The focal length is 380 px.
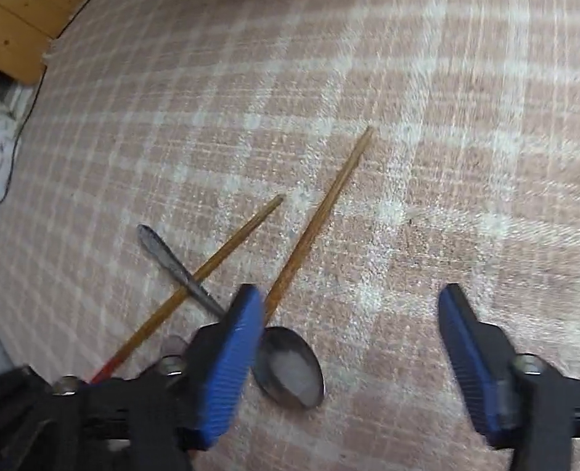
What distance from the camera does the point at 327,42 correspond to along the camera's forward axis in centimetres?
20.3

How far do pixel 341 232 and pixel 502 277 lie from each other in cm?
7.6

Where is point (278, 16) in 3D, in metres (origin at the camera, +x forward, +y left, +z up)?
(0.230, 0.012, 0.149)

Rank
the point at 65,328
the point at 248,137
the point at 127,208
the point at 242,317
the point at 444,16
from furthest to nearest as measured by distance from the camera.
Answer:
the point at 65,328 > the point at 127,208 > the point at 248,137 > the point at 444,16 > the point at 242,317

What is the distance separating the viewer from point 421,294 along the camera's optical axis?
0.15 meters

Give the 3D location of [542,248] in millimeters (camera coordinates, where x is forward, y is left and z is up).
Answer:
(129, -101, -8)

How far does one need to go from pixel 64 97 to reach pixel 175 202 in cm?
30.8

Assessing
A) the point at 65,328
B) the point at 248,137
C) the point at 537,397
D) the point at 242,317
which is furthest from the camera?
the point at 65,328

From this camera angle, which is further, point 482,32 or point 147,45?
point 147,45

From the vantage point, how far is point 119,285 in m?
0.26

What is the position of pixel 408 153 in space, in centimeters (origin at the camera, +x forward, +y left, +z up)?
(16.7, -5.5, 3.8)

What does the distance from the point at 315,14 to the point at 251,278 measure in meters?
0.17

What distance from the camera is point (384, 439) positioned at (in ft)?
0.49

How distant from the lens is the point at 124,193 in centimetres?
27.5

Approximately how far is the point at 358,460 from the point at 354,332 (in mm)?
63

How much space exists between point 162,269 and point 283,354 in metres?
0.11

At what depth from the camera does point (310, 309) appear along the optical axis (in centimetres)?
17.9

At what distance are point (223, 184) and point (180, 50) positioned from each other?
0.14 metres

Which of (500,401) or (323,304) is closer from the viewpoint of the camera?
(500,401)

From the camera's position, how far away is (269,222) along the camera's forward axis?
0.656 ft

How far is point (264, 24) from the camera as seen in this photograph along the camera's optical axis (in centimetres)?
23.4

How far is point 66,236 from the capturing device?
318mm

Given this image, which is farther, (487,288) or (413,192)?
(413,192)
